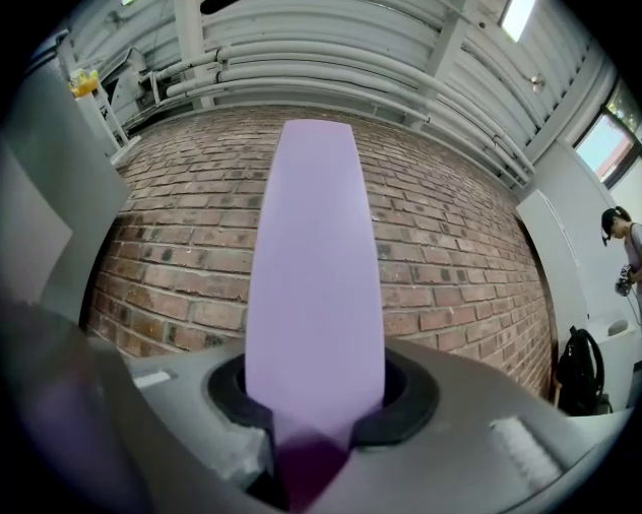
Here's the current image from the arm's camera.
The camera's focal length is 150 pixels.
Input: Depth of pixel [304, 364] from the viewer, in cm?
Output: 6
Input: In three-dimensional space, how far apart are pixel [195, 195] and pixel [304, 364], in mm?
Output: 550
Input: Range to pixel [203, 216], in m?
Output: 0.35
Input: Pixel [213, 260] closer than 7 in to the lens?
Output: Nope.
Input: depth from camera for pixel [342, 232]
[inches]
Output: 3
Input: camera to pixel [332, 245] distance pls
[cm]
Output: 8
